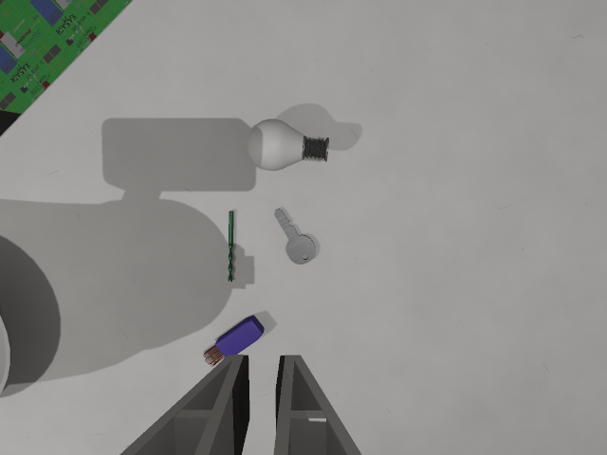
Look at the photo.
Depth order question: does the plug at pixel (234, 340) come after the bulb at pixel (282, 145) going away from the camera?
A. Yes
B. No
A
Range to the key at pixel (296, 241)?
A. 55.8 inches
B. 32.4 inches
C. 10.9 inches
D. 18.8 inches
C
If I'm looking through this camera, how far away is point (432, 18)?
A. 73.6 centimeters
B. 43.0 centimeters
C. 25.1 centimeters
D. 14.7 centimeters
C
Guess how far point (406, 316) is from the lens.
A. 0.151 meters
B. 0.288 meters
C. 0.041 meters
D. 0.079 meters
B
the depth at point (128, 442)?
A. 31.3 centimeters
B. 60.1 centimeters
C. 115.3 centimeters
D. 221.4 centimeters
A
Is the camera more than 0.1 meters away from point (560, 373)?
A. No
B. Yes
B
